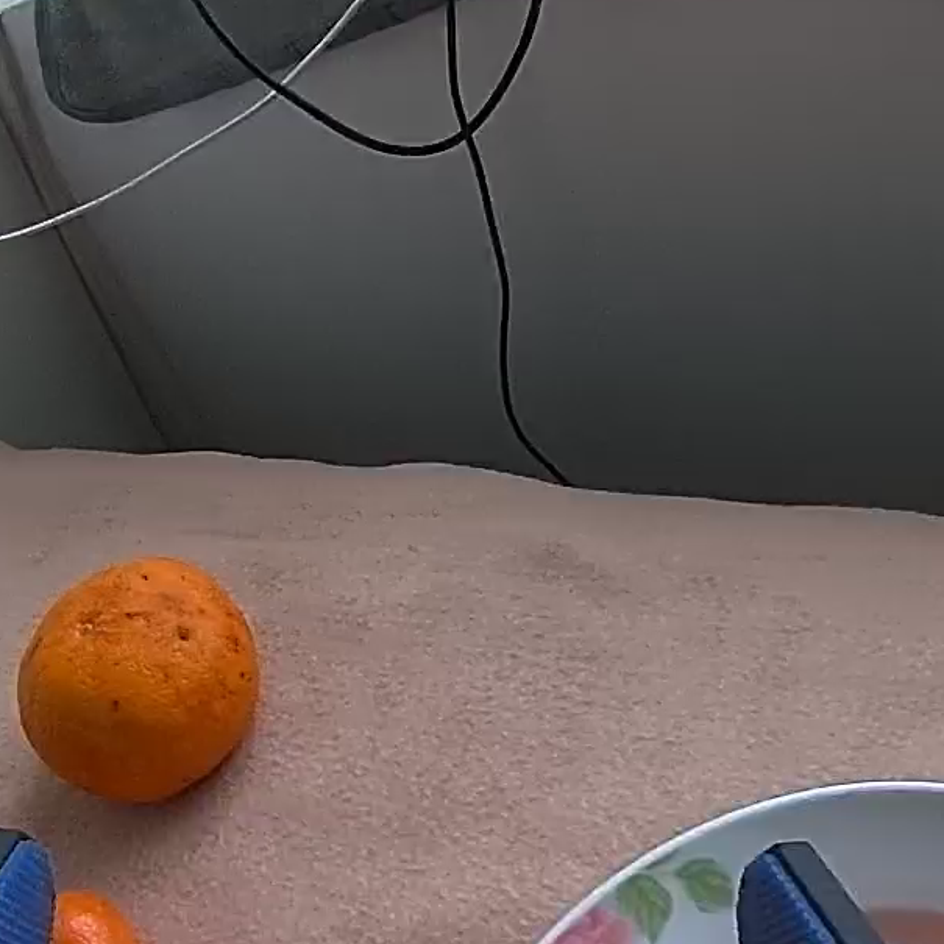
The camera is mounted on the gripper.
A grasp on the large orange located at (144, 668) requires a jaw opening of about 7.1 centimetres.
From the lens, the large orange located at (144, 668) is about 25.2 centimetres away.
